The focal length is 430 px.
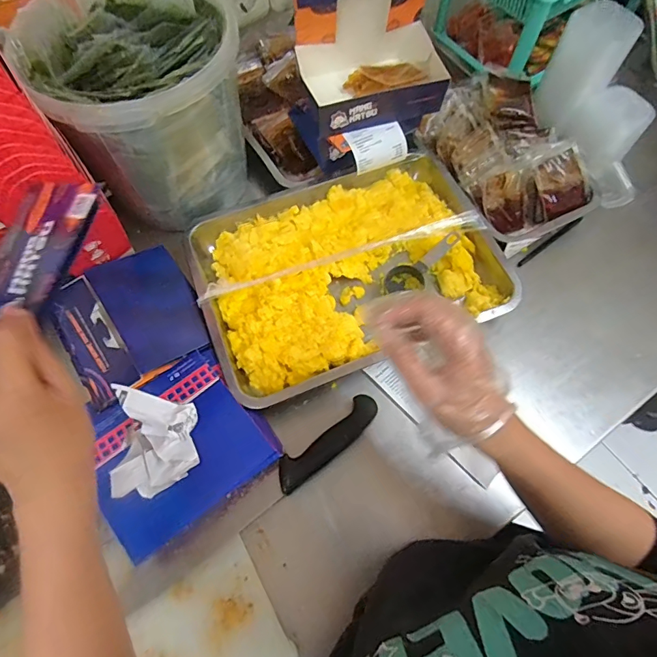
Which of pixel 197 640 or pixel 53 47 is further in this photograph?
pixel 53 47

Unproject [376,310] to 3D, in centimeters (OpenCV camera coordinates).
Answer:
(3.8, -1.4, 34.0)

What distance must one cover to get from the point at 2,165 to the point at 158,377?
25.8cm

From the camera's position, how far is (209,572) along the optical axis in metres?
0.462

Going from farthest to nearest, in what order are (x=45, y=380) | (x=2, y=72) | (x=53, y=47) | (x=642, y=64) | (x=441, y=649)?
(x=642, y=64) → (x=53, y=47) → (x=2, y=72) → (x=45, y=380) → (x=441, y=649)

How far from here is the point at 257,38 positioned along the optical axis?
71.4 cm

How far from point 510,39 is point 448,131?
329 mm

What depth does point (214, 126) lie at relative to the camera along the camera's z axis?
541 millimetres

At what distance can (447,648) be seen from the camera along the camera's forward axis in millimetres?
254

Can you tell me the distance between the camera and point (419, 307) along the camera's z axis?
0.323m

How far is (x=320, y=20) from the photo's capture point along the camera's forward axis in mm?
548

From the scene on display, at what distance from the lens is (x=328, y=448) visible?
522 millimetres

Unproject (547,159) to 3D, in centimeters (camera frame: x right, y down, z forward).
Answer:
(31.2, -24.1, 61.9)

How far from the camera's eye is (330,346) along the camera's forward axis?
54.6 cm

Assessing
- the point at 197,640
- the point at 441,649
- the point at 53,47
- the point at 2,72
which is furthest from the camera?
the point at 53,47

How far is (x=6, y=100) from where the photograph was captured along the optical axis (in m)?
0.356

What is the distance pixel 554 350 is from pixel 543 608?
1.280 feet

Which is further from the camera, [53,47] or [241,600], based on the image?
[53,47]

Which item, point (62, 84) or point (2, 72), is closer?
point (2, 72)

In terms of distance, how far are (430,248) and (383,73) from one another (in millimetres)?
248

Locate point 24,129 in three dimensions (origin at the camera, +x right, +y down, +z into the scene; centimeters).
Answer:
(-26.6, -17.4, 38.0)

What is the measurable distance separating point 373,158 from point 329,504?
0.463 metres

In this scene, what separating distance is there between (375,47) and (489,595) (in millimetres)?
691
